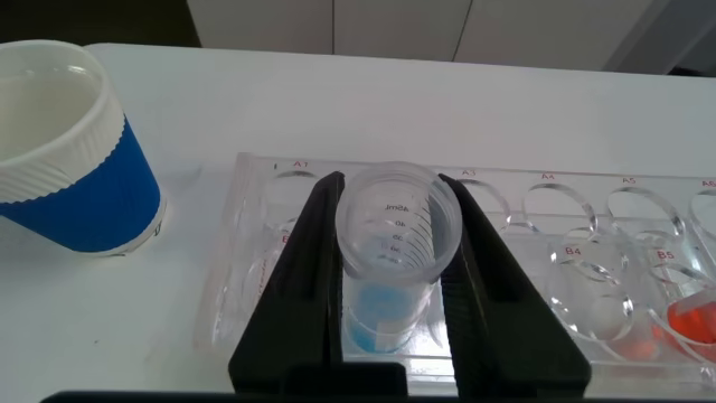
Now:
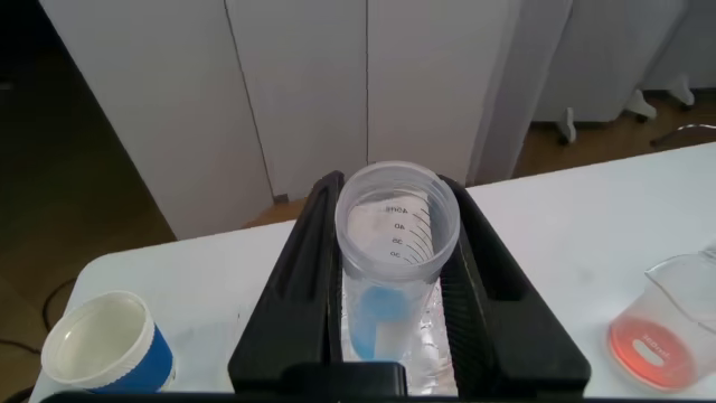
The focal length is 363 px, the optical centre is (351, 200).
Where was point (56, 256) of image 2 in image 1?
hidden
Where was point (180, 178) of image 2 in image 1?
[235, 27]
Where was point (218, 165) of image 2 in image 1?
[281, 23]
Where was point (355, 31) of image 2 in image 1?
out of view
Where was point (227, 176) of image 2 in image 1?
[288, 41]
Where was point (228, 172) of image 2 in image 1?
[290, 37]
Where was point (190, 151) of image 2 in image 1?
out of view
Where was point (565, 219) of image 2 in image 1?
out of view
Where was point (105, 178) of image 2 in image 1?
[159, 25]
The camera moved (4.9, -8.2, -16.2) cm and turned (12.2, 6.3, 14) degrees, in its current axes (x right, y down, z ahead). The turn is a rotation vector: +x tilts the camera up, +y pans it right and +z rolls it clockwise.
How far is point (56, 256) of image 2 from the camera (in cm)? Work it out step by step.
In image 1: hidden, so can't triangulate
Depth ≈ 142.4 cm
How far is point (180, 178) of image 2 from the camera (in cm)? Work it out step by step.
In image 1: (235, 27)
Lens distortion: small
With the camera's turn undone = (235, 27) rotated by (-12.2, -6.3, -14) degrees = (170, 144)
Parallax in y = 144 - 178 = -34 px
Pixels from centre = 144 - 200 = -56 px
Depth = (focal length × move down - pixels from centre × move ahead) / parallax = (363 × (-8.2) - (-56) × (-16.2)) / (-34) = (-2976.6 - 907.2) / (-34) = -3883.8 / (-34) = 114.2 cm
